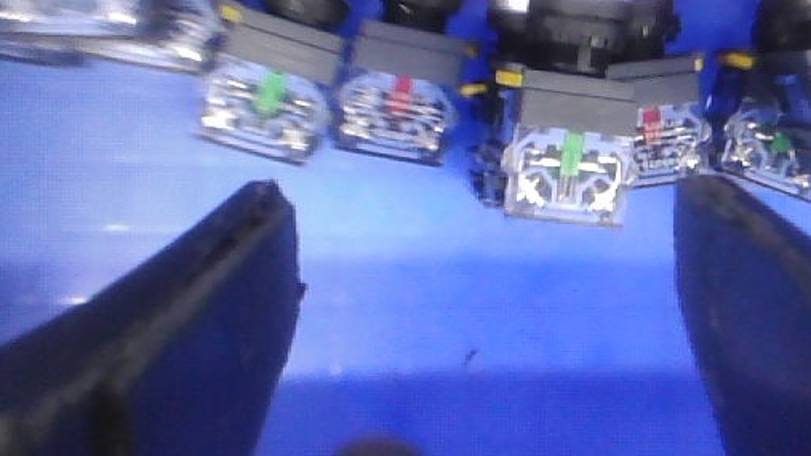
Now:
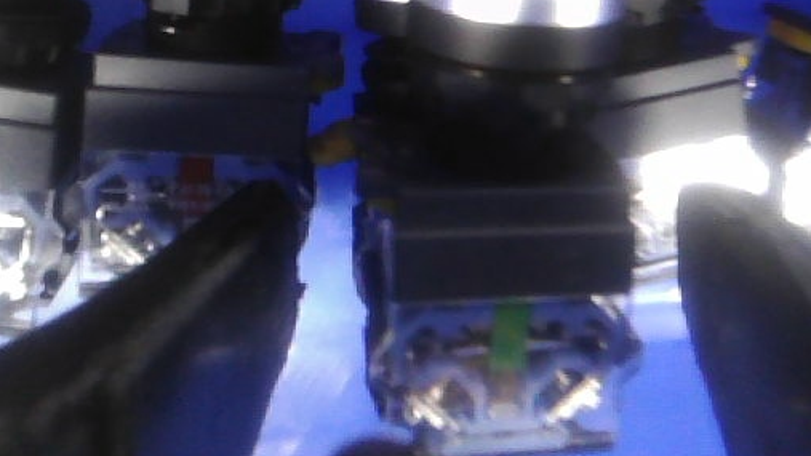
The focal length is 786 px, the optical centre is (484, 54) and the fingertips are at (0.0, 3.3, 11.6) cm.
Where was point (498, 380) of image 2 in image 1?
[564, 180]
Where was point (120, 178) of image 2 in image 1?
[364, 85]
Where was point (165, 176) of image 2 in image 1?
[387, 87]
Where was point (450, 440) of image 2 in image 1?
[537, 210]
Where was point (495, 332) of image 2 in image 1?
[567, 145]
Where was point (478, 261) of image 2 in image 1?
[561, 105]
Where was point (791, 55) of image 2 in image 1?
[728, 71]
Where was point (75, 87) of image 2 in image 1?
[350, 34]
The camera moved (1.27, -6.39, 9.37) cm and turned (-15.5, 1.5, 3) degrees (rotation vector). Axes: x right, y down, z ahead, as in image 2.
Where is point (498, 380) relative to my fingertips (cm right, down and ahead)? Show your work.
In image 1: (564, 180)
Lens distortion: small
Corrected for the turn = (564, 180) rotated by (15.5, -1.5, -3) degrees = (544, -38)
Shift in y = -38 - 380 = -418 px
Pixels from centre = -38 - 54 = -92 px
Depth = (focal length * move down - pixels from centre * move ahead) / shift = (786 * (-6.39) - (-92) * 9.37) / (-418) = (-5022.54 - (-862.04)) / (-418) = -4160.5 / (-418) = 10.0 cm
Right of the camera = (x - centre x) * depth / focal length = (498 - 484) * 10.0 / 786 = 0.2 cm
Down from the camera = (y - centre y) * depth / focal length = (380 - 54) * 10.0 / 786 = 4.1 cm
From the fingertips = (right, down, depth) - fingertips = (0.2, 4.1, 10.0) - (0.0, 3.3, 11.6) = (0.2, 0.8, -1.6) cm
Would the fingertips close on that exact spot? yes
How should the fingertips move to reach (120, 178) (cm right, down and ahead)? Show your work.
In image 1: (364, 85)
Lens distortion: small
Corrected for the turn = (364, 85) rotated by (15.5, -1.5, -3) degrees = (336, -124)
Shift in y = -124 - 178 = -302 px
Pixels from centre = -124 - 54 = -178 px
Depth = (focal length * move down - pixels from centre * move ahead) / shift = (786 * (-6.39) - (-178) * 9.37) / (-302) = (-5022.54 - (-1667.86)) / (-302) = -3354.68 / (-302) = 11.1 cm
Right of the camera = (x - centre x) * depth / focal length = (120 - 484) * 11.1 / 786 = -5.1 cm
Down from the camera = (y - centre y) * depth / focal length = (178 - 54) * 11.1 / 786 = 1.8 cm
From the fingertips = (right, down, depth) - fingertips = (-5.1, 1.8, 11.1) - (0.0, 3.3, 11.6) = (-5.1, -1.5, -0.5) cm
Would the fingertips close on that exact spot? no
